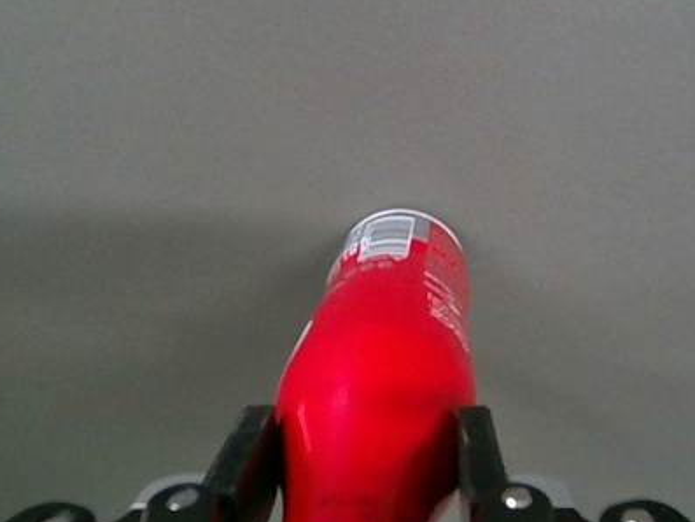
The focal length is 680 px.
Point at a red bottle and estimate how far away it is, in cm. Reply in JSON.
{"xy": [375, 366], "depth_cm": 14.2}
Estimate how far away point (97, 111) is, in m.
0.247
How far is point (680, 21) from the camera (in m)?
0.246
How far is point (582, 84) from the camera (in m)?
0.251
